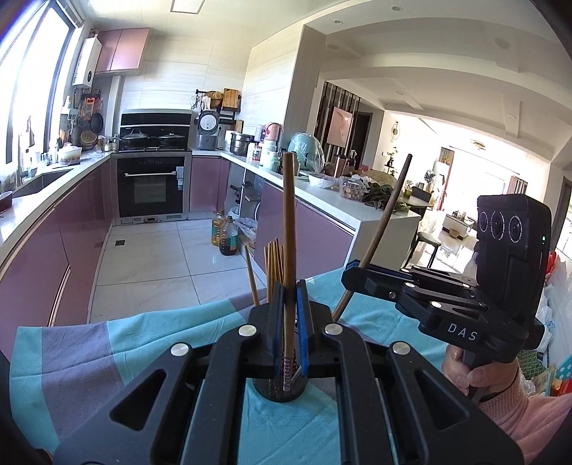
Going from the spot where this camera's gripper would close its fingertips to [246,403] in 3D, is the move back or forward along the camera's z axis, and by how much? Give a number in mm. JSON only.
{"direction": "forward", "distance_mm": 98}

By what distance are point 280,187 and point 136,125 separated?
6.411 feet

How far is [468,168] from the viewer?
3793mm

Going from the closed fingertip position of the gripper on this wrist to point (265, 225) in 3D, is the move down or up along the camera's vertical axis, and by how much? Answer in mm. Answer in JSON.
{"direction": "up", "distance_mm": 73}

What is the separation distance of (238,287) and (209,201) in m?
1.256

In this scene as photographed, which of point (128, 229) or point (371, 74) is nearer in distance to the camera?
point (128, 229)

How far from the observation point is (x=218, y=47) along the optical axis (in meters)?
1.976

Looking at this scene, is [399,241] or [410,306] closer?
[410,306]

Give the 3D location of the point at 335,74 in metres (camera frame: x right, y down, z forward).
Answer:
(0.705, -2.351, 2.641)

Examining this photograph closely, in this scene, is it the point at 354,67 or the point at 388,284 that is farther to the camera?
the point at 354,67

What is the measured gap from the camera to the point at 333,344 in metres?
0.072

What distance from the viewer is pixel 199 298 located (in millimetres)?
1333

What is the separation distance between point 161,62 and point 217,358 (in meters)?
3.032

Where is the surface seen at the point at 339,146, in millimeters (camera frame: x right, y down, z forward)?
(938, -1552, 3748)

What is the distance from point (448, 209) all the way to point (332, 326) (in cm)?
587.6

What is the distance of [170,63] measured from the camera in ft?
5.844

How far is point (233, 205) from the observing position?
2.028 meters

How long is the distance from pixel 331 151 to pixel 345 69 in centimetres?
161.1

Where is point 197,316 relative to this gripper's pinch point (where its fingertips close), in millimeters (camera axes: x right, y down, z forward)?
(-161, 115, 217)

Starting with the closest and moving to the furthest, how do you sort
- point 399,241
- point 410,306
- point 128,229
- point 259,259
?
point 410,306, point 399,241, point 259,259, point 128,229

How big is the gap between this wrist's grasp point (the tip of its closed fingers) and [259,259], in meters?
1.538

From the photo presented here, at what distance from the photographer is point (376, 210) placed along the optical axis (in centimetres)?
100.7

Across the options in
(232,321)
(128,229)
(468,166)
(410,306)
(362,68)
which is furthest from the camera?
(468,166)

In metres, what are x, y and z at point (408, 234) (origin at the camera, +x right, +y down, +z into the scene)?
(0.668, 0.019, 1.103)

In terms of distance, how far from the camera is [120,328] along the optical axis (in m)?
0.262

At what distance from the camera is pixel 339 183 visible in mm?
1137

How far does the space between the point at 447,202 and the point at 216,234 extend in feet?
17.426
